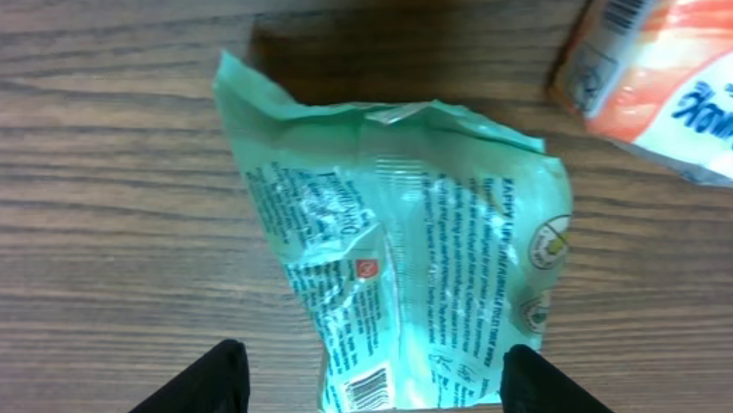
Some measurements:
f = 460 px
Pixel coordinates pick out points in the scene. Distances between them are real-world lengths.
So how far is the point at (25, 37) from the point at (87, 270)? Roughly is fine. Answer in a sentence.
The distance separating the point at (25, 37) and the point at (87, 270) is roughly 72 mm.
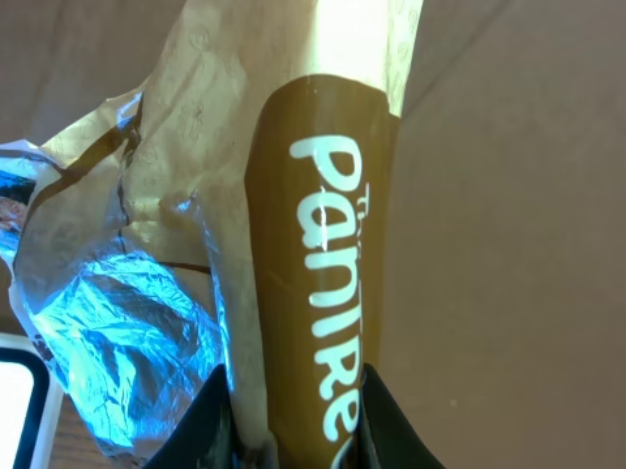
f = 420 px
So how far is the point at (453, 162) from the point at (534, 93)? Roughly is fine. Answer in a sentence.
The distance separating the point at (453, 162) and the point at (534, 93) is roughly 46 mm.
